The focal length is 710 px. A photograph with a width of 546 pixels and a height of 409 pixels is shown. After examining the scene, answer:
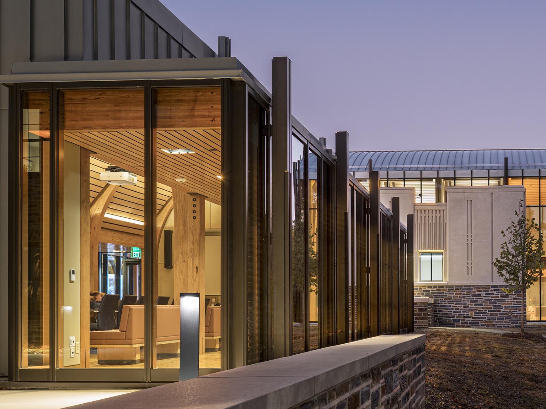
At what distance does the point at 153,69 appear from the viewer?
7485 mm

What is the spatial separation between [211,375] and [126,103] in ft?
12.5

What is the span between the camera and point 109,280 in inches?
381

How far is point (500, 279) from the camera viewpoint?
1423 inches

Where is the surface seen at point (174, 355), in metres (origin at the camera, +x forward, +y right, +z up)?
(7.46, -1.04, -1.59)

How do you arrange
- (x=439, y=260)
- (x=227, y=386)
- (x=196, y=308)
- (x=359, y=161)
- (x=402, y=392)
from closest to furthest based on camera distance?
(x=227, y=386) → (x=196, y=308) → (x=402, y=392) → (x=439, y=260) → (x=359, y=161)

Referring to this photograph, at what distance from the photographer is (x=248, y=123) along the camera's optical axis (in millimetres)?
7308

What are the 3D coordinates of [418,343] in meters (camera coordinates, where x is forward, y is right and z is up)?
(10.25, 2.11, -2.02)

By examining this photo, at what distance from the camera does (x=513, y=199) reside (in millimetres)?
36774

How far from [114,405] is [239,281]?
3.72 meters

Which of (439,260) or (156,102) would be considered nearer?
(156,102)

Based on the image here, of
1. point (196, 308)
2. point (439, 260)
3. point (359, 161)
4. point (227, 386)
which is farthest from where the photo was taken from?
point (359, 161)

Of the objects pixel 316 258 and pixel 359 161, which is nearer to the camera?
pixel 316 258

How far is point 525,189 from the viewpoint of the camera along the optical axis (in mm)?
41010

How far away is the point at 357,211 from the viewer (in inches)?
504

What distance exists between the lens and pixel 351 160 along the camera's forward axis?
47.4 meters

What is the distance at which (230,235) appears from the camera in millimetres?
7167

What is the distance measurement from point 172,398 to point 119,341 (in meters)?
4.21

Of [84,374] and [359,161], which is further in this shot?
[359,161]

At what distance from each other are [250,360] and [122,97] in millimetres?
3106

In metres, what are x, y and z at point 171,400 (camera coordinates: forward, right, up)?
(3.61, -0.51, -1.00)

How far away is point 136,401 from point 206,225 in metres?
4.25

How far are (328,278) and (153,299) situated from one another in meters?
3.44
